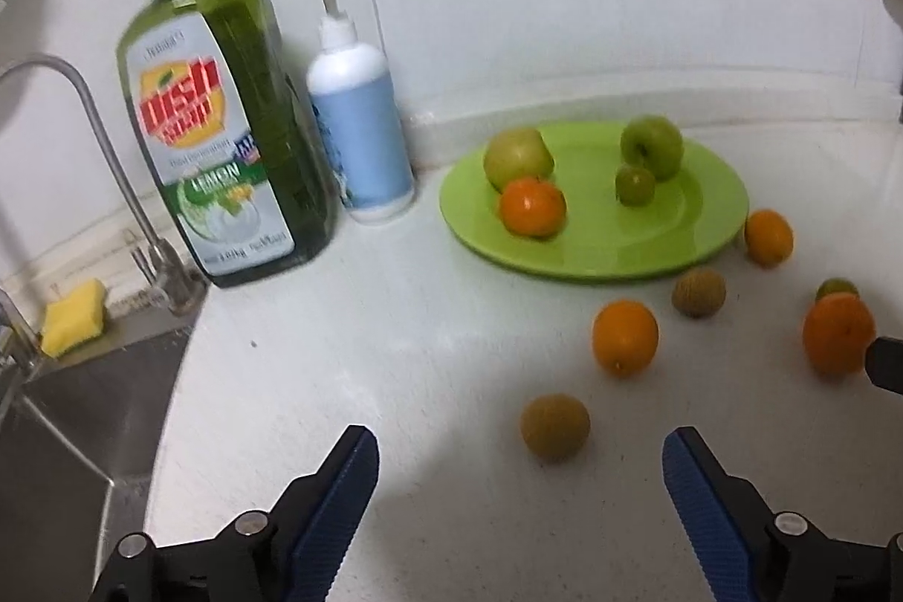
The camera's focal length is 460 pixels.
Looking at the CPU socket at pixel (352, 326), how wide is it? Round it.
I can't see the CPU socket here.
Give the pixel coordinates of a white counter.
(450, 587)
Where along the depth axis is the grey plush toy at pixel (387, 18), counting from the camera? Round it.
This photo doesn't show any grey plush toy.
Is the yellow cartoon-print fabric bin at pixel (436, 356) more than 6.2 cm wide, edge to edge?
I can't tell, because I don't see any yellow cartoon-print fabric bin.
